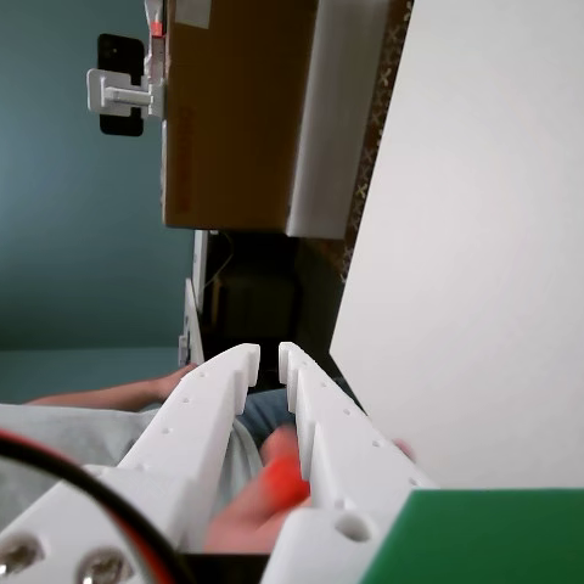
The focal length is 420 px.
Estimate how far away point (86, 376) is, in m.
3.431
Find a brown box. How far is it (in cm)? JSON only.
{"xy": [235, 72], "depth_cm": 76.3}
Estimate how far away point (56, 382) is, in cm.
335.9
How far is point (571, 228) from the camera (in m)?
0.238
